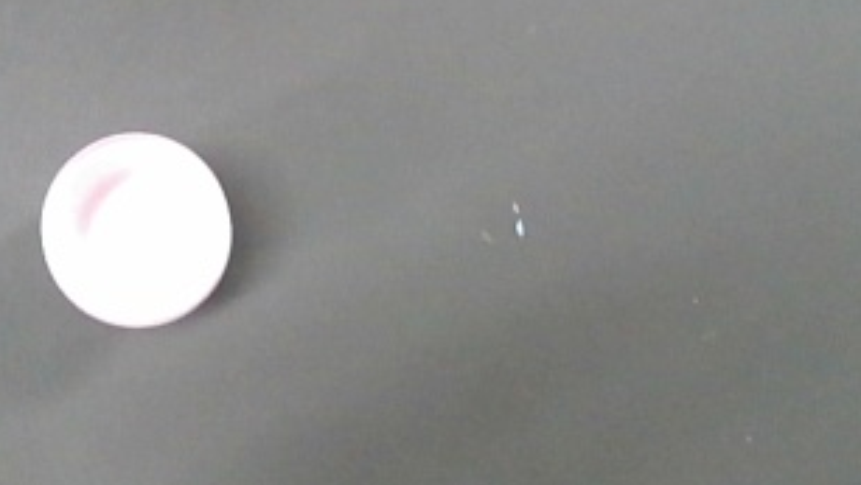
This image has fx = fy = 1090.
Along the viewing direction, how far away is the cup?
About 46.3 centimetres

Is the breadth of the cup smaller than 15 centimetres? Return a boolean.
True

